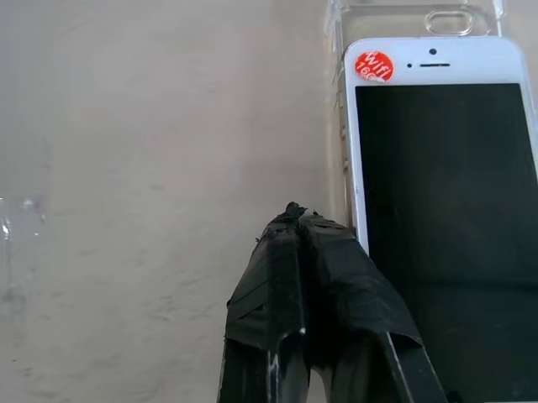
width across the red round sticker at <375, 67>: 1.2 centimeters.
